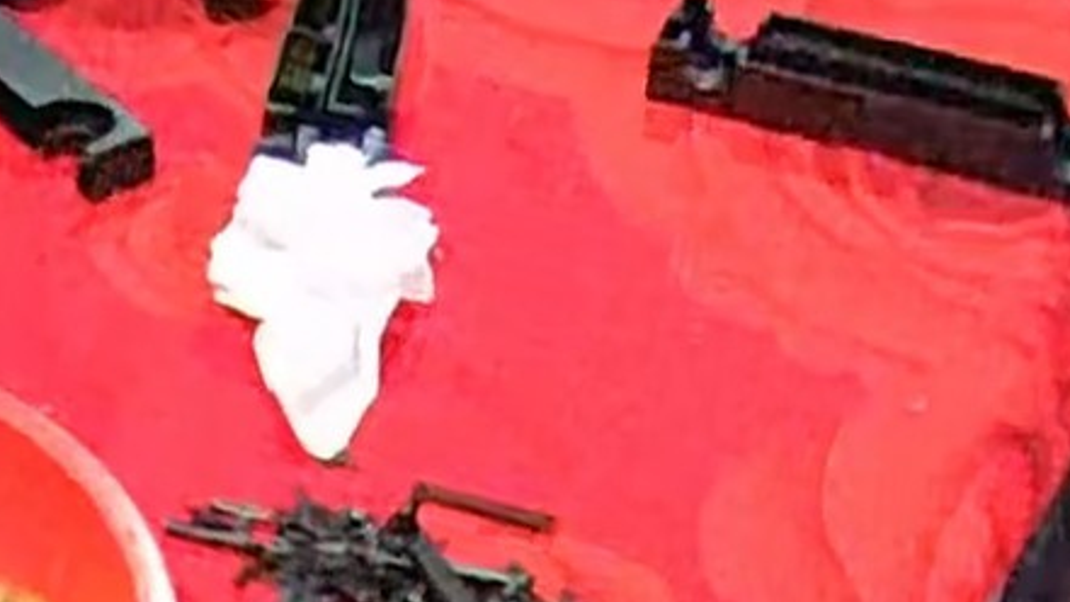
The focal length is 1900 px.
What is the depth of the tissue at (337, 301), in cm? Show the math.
Edge pixels: (325, 142), (327, 463)
Real size ≈ 11.0 cm
Size in pixels = √((327 − 325)² + (463 − 142)²) = 321 px
Depth = focal length × real size / size in pixels = 1900 × 11.0 / 321 = 65.1 cm
